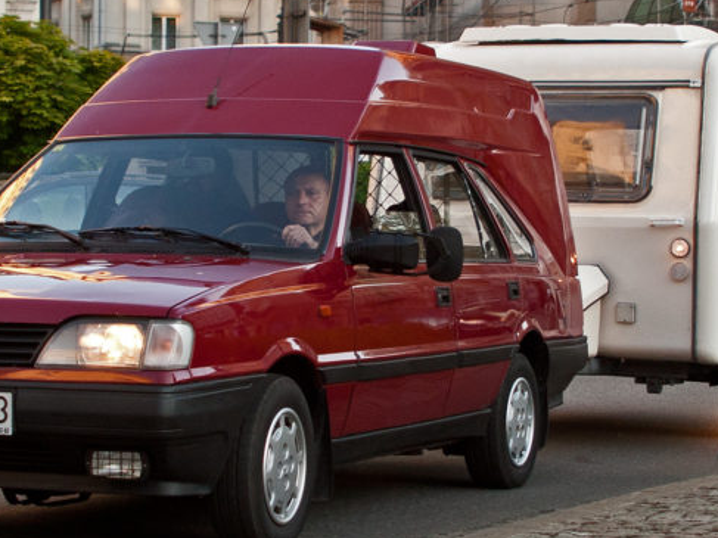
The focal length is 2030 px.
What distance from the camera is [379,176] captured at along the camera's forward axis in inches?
353

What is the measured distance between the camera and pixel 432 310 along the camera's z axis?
29.5 feet

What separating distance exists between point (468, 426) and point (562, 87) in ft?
12.7

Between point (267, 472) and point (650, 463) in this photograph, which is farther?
point (650, 463)

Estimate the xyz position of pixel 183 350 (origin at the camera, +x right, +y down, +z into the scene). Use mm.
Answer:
(-618, 286, 7151)

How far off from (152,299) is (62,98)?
23065 mm

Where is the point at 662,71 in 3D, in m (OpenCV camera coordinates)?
(1.86, -1.21, 12.40)

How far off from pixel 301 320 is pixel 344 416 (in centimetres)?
56

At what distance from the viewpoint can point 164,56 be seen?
935 cm

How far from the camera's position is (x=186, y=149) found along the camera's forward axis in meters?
8.68

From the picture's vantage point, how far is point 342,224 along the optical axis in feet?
27.5

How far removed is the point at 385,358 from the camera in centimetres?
853

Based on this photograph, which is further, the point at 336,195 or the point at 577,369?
the point at 577,369

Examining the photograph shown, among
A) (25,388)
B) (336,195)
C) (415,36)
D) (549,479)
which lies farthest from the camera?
(415,36)

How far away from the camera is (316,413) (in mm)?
8143

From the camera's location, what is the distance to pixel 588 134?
41.4 ft

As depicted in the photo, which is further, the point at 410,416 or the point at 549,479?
the point at 549,479

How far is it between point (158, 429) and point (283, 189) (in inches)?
67.1

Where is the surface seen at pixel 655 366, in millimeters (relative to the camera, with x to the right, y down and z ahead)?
(1822, 598, 12500)

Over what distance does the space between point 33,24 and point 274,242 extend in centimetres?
2450

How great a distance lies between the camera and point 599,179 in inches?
492

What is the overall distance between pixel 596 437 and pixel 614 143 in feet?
6.47

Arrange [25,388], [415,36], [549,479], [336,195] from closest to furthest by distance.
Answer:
[25,388] → [336,195] → [549,479] → [415,36]
